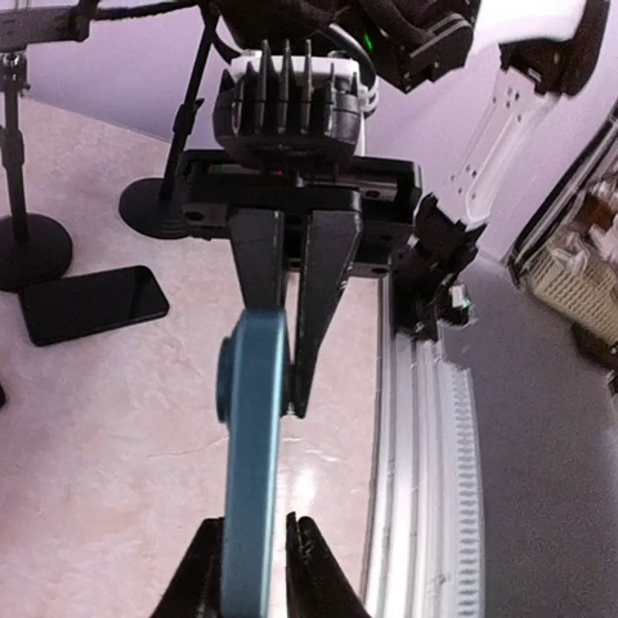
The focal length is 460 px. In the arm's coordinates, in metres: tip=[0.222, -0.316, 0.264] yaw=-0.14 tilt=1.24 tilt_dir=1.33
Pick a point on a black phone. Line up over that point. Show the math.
Black phone: at (74, 308)
Spot straight below the gripper: below the picture
Error right in the picture ~ -0.111 m
Error up in the picture ~ 0.265 m
Picture right, in the arm's axes = (cos(yaw), sin(yaw)) = (cos(-0.14), sin(-0.14)) = (0.990, -0.140)
Picture up, in the arm's axes = (-sin(yaw), cos(yaw)) = (0.140, 0.990)
Move = error right * picture right + error up * picture up = -0.111 * (0.990, -0.140) + 0.265 * (0.140, 0.990) = (-0.073, 0.278) m
Goal = tip + move = (0.222, -0.316) + (-0.073, 0.278) = (0.149, -0.038) m
Length of the move = sqrt((-0.073)**2 + 0.278**2) = 0.287 m
Lined up before moving (within 0.02 m)? 0.287 >= 0.02, so no
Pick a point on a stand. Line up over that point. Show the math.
Stand: at (25, 250)
Spot straight below the gripper: below the picture
Error right in the picture ~ -0.183 m
Error up in the picture ~ 0.322 m
Picture right, in the arm's axes = (cos(yaw), sin(yaw)) = (cos(-0.14), sin(-0.14)) = (0.990, -0.140)
Picture up, in the arm's axes = (-sin(yaw), cos(yaw)) = (0.140, 0.990)
Move = error right * picture right + error up * picture up = -0.183 * (0.990, -0.140) + 0.322 * (0.140, 0.990) = (-0.136, 0.344) m
Goal = tip + move = (0.222, -0.316) + (-0.136, 0.344) = (0.086, 0.028) m
Length of the move = sqrt((-0.136)**2 + 0.344**2) = 0.370 m
Lined up before moving (within 0.02 m)? 0.370 >= 0.02, so no
